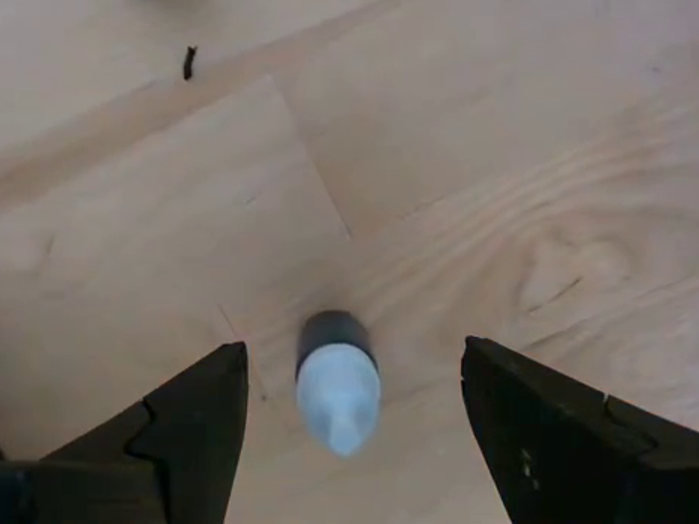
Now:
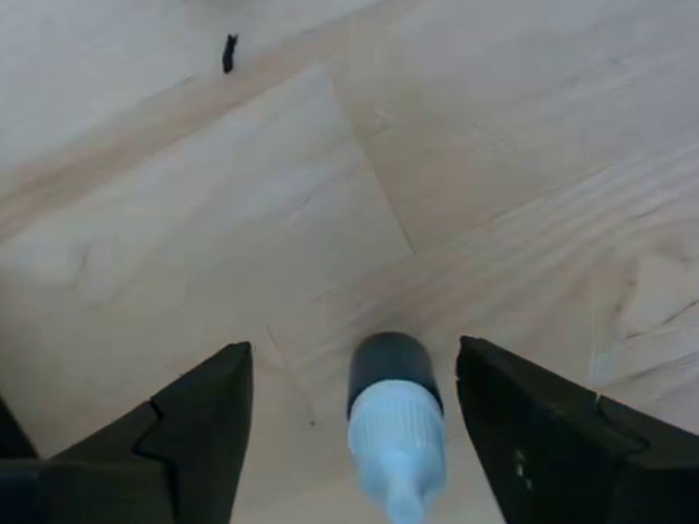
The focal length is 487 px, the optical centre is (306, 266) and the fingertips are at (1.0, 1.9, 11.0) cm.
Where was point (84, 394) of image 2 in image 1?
[43, 376]
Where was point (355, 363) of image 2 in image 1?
[301, 339]
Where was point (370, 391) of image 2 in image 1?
[315, 354]
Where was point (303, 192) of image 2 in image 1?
[253, 188]
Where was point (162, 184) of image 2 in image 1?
[123, 180]
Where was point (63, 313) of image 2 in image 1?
[24, 300]
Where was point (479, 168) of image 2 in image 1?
[405, 167]
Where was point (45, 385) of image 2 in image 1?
[3, 369]
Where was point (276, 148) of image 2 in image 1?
[230, 148]
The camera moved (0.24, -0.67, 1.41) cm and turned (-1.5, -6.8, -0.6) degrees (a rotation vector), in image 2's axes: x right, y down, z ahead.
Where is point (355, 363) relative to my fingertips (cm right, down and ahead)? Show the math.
Match in image 1: (301, 339)
Lens distortion: small
Without the rotation = (301, 339) rotated by (1.5, 6.8, 0.6) degrees = (358, 327)
Disparity in y = 327 − 363 = -36 px
Pixels from centre = 327 − 266 = 61 px
Depth = (focal length × move down − pixels from centre × move ahead) ÷ disparity = (487 × (-0.67) − 61 × 1.41) ÷ (-36) = (-326.29 − 86.01) ÷ (-36) = -412.3 ÷ (-36) = 11.5 cm
Right of the camera = (x − centre x) × depth ÷ focal length = (355 − 306) × 11.5 ÷ 487 = 1.2 cm
Down from the camera = (y − centre y) × depth ÷ focal length = (363 − 266) × 11.5 ÷ 487 = 2.3 cm
From the fingertips = (right, down, depth) − fingertips = (1.2, 2.3, 11.5) − (1.0, 1.9, 11.0) = (0.2, 0.4, 0.5) cm
Between the fingers? yes
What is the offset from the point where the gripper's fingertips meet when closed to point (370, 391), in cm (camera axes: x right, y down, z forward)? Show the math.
Match in image 1: (315, 354)
Lens distortion: small
Without the rotation = (315, 354) rotated by (1.5, 6.8, 0.6) degrees = (372, 342)
Disparity in y = 342 − 391 = -49 px
Pixels from centre = 342 − 266 = 76 px
Depth = (focal length × move down − pixels from centre × move ahead) ÷ disparity = (487 × (-0.67) − 76 × 1.41) ÷ (-49) = (-326.29 − 107.16) ÷ (-49) = -433.45 ÷ (-49) = 8.8 cm
Right of the camera = (x − centre x) × depth ÷ focal length = (370 − 306) × 8.8 ÷ 487 = 1.2 cm
Down from the camera = (y − centre y) × depth ÷ focal length = (391 − 266) × 8.8 ÷ 487 = 2.3 cm
From the fingertips = (right, down, depth) − fingertips = (1.2, 2.3, 8.8) − (1.0, 1.9, 11.0) = (0.2, 0.4, -2.2) cm
Between the fingers? yes
